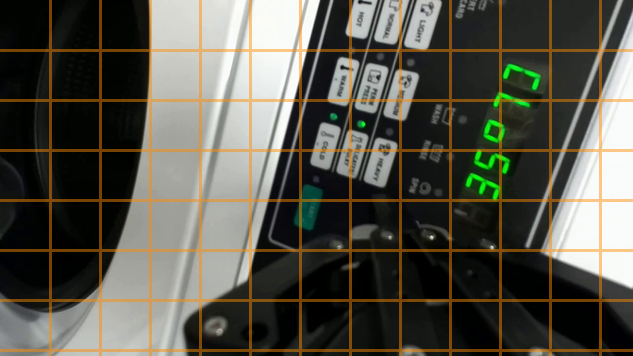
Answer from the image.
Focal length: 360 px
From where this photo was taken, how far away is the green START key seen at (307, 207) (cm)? 19.6 cm
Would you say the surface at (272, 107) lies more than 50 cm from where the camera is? no
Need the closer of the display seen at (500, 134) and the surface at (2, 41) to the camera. the display seen at (500, 134)
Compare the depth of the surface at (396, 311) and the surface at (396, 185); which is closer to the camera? the surface at (396, 311)
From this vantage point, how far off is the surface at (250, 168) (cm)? 20.9 cm
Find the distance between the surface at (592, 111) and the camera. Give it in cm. 15.0 cm
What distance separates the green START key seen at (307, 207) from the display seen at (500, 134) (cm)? 10.0 cm
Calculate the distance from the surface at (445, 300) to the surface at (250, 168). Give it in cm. 13.8 cm
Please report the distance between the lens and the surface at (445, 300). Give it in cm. 9.9 cm
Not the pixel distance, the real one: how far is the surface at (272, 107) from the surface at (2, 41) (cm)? 52.1 cm
